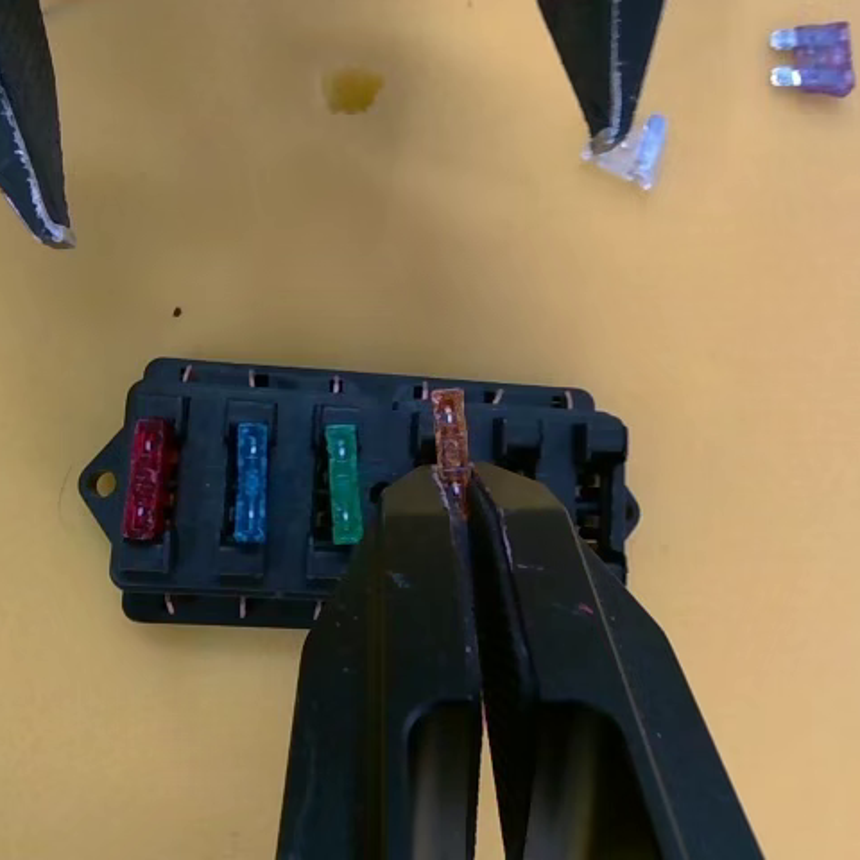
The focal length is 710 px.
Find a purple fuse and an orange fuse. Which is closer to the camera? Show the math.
Purple fuse: at (817, 56), depth ≈ 17.2 cm
Orange fuse: at (447, 425), depth ≈ 11.3 cm
Compare the depths: 11.3 < 17.2
Closer to the camera: orange fuse
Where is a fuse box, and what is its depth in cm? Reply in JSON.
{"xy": [296, 488], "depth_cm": 12.3}
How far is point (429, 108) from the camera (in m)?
0.160
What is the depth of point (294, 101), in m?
0.156
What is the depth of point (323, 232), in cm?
15.4
